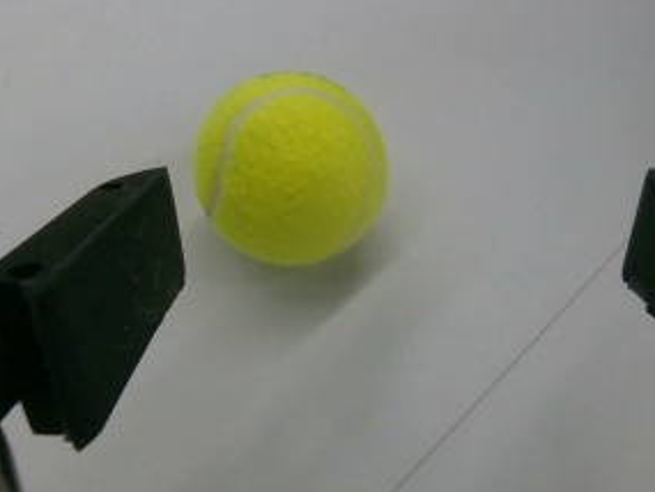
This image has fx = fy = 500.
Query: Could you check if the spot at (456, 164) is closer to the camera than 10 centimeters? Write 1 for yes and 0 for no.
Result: 0
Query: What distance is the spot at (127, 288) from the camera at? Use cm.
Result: Looks like 8.0 centimeters.
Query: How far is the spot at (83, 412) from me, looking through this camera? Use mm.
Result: About 71 millimeters.
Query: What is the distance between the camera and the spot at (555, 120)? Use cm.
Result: About 24.6 centimeters.
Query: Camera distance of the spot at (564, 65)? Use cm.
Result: 26.9 centimeters or so.
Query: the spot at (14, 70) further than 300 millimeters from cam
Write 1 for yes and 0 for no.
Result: 0
